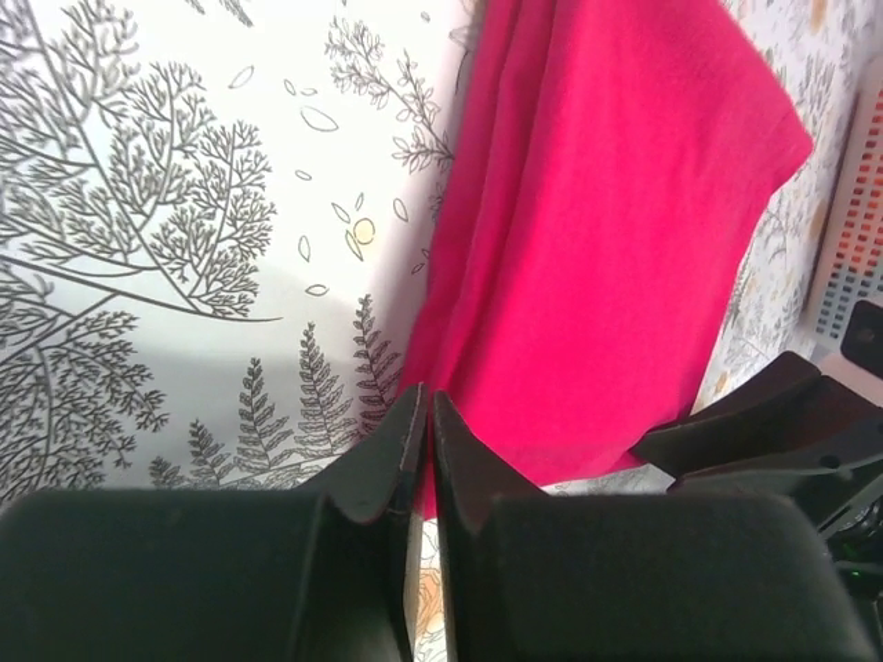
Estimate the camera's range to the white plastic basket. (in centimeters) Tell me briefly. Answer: Roughly 51.8 cm from the viewpoint.
